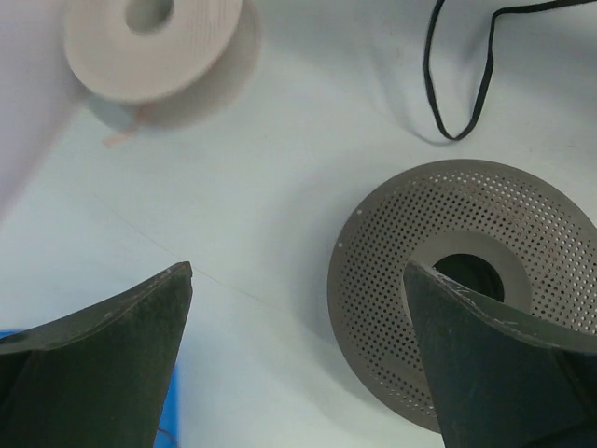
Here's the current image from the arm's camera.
To approach the white spool near x=135, y=50 from its side facing away from the gripper, should you come in from the left or right, in the camera's view?

Left

Cropping steadily from the left border, which object starts losing pixels first: the perforated grey spool near x=490, y=210 or the white spool near x=135, y=50?

The white spool

If the image is revealed gradually from the bottom up, which of the perforated grey spool near x=490, y=210 or the white spool near x=135, y=50 appears first?

The perforated grey spool

